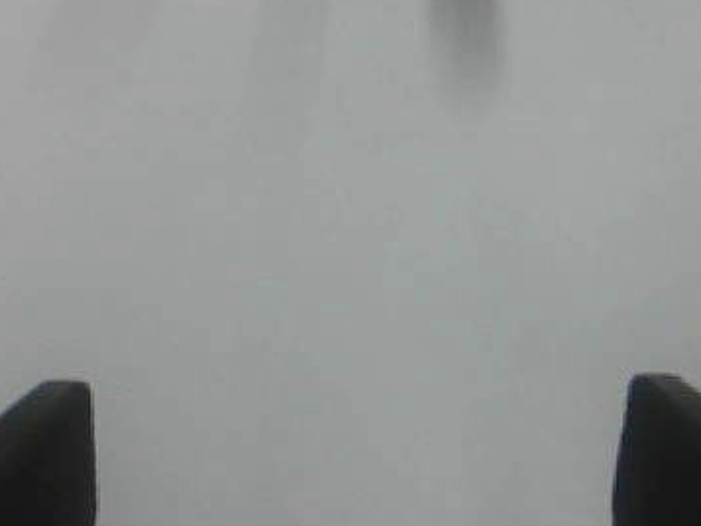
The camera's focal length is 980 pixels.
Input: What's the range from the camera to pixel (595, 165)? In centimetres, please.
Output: 40.0 centimetres
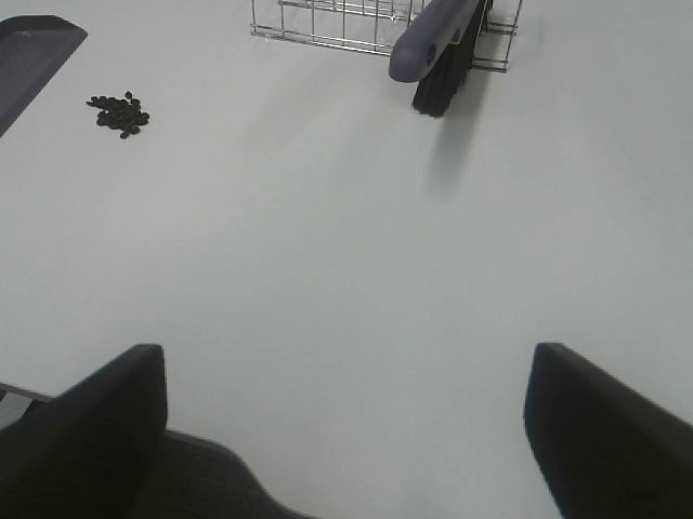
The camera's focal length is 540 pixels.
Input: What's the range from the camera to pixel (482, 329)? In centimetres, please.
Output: 38.2 centimetres
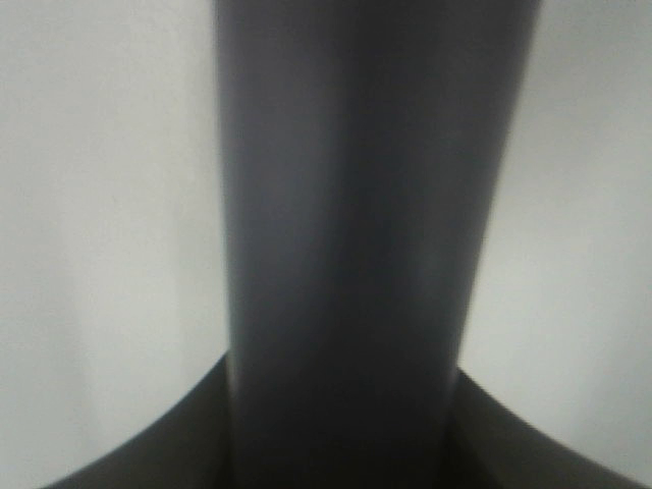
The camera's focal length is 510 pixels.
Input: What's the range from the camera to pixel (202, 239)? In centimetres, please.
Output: 16.9 centimetres
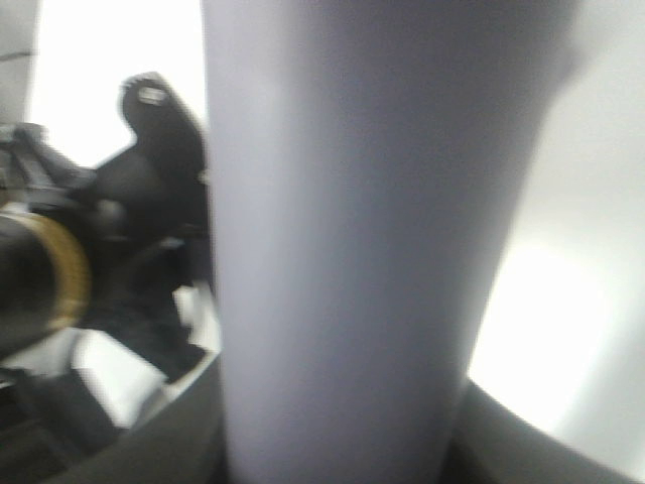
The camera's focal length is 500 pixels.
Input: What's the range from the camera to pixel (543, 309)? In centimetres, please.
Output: 17.5 centimetres
